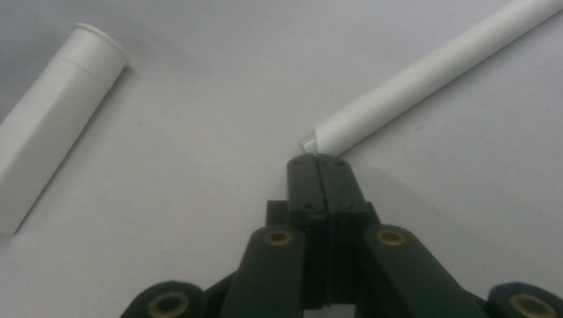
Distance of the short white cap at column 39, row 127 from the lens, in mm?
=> 133 millimeters
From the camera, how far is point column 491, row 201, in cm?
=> 10.3 centimeters
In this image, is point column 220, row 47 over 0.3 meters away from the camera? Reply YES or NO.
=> NO
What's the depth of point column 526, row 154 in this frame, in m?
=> 0.107 meters
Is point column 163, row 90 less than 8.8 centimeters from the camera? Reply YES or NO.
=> NO
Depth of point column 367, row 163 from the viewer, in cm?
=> 11.8 centimeters
